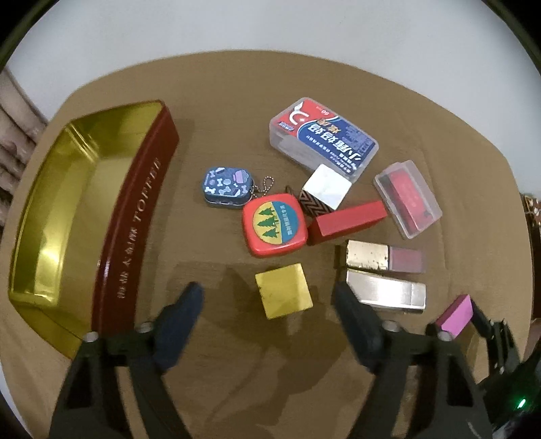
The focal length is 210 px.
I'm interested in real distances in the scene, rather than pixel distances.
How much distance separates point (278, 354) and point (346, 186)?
0.491 ft

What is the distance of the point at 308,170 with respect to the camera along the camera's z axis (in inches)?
7.44

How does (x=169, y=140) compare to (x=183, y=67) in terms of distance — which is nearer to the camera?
(x=169, y=140)

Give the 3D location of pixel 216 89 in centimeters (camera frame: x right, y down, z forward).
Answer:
(-7.8, -20.1, 24.4)

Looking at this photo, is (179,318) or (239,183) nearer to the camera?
(179,318)

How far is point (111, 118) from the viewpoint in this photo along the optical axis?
157 mm

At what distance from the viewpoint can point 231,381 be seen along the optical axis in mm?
136

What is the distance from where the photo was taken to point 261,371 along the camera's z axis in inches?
5.59

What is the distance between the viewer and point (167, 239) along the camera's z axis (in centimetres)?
17.7

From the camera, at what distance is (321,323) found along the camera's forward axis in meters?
0.162

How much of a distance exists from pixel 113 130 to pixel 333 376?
0.351 meters

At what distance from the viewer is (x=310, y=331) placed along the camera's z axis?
0.520ft

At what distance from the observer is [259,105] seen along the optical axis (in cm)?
22.9

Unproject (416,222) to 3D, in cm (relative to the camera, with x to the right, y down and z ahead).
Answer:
(14.2, -0.7, 16.6)

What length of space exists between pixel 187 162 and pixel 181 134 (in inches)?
1.79

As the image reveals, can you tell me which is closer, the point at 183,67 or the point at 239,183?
the point at 239,183

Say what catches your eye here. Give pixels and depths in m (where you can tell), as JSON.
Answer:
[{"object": "toffee tin", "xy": [88, 209]}, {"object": "yellow cube", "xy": [283, 290], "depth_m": 0.133}]

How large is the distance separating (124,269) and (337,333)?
0.610ft
